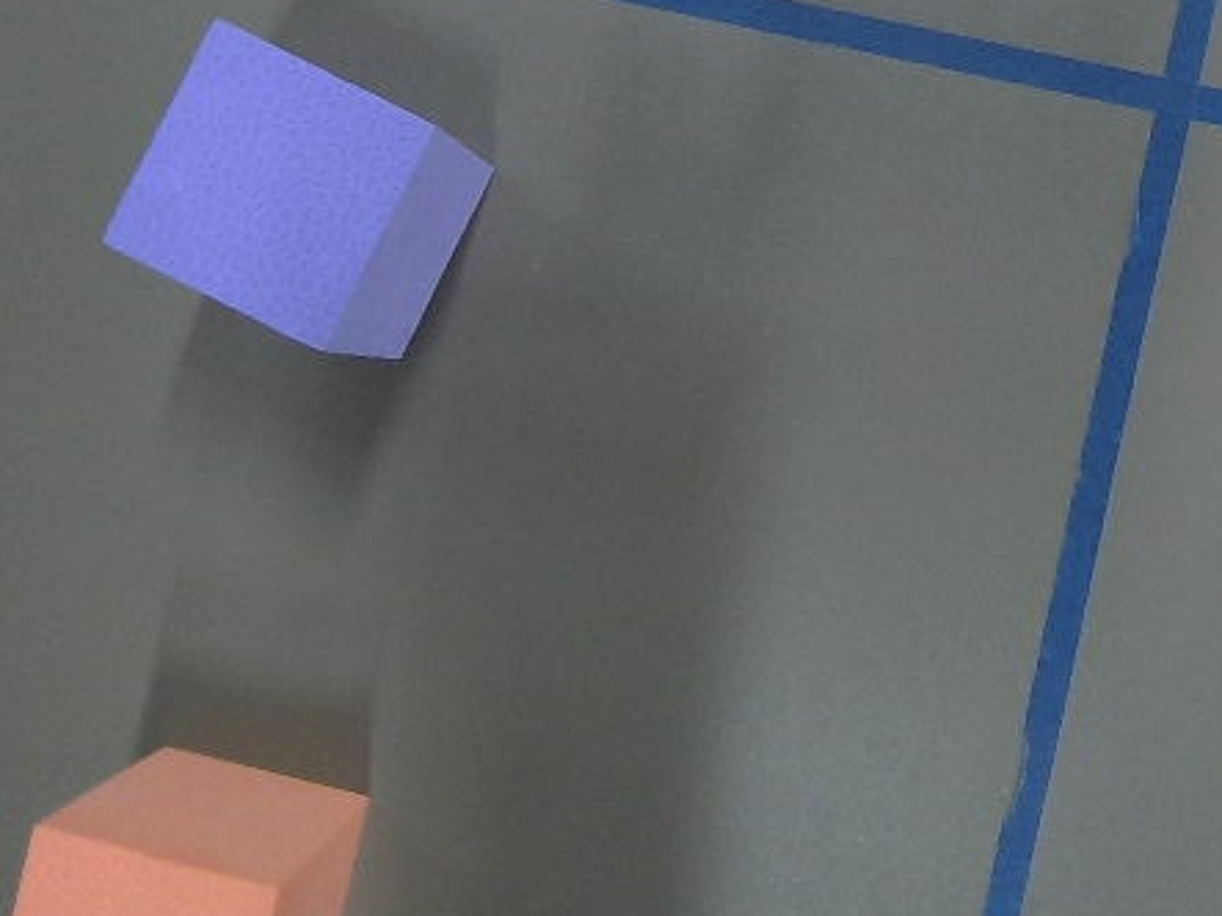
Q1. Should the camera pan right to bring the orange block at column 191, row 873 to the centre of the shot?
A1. No.

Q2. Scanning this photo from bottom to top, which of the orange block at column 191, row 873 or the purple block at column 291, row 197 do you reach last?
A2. The purple block.

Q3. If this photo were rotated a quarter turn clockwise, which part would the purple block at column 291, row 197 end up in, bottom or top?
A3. Top.

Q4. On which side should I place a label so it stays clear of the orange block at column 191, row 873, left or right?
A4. Right.

